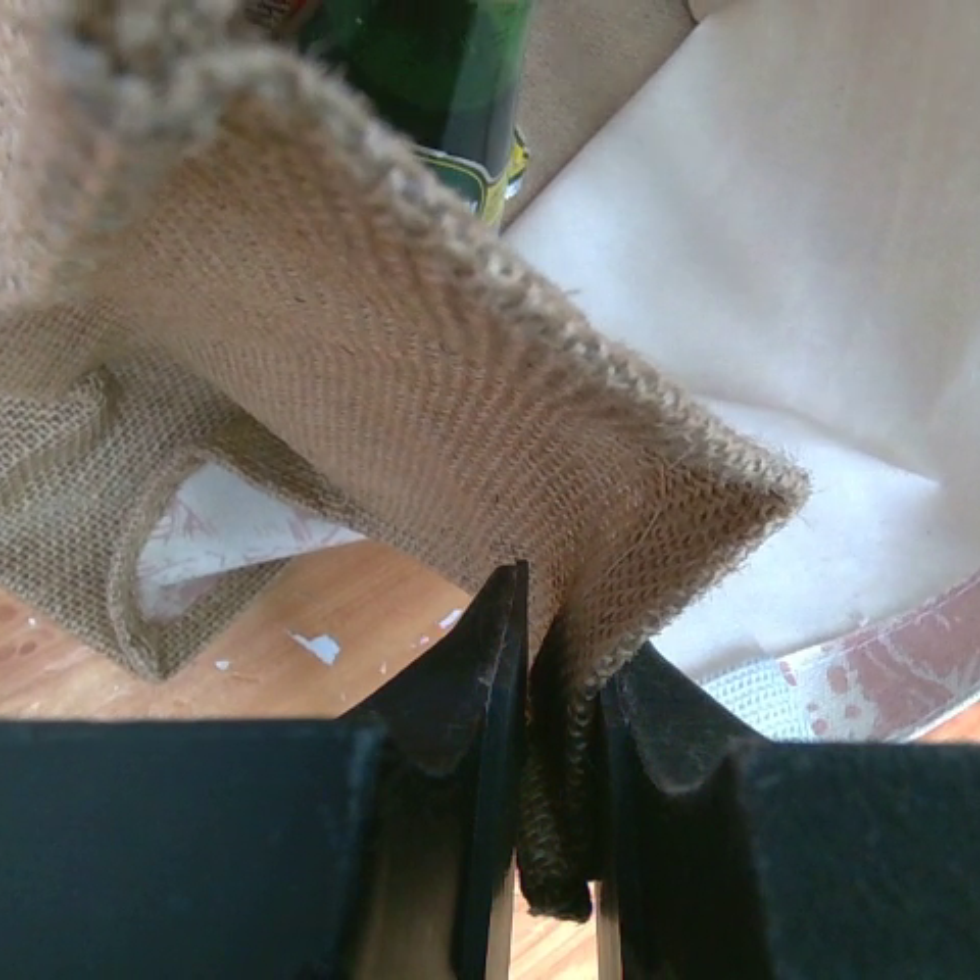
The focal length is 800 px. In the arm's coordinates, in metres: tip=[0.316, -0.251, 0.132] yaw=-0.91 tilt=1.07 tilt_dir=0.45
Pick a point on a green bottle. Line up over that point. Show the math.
Green bottle: at (435, 62)
Where the gripper would land: (559, 596)
Error right in the image ≈ -0.031 m
Error up in the image ≈ 0.096 m
Image right, in the arm's axes = (cos(yaw), sin(yaw)) = (cos(-0.91), sin(-0.91)) = (0.614, -0.790)
Image up, in the arm's axes = (-sin(yaw), cos(yaw)) = (0.790, 0.614)
Move = error right × image right + error up × image up = -0.031 × (0.614, -0.790) + 0.096 × (0.790, 0.614) = (0.057, 0.083) m
Goal = tip + move = (0.316, -0.251) + (0.057, 0.083) = (0.373, -0.168) m
Distance to move = √(0.057² + 0.083²) = 0.101 m
Lined up to begin with (within 0.02 m)? 0.101 ≥ 0.02, so no
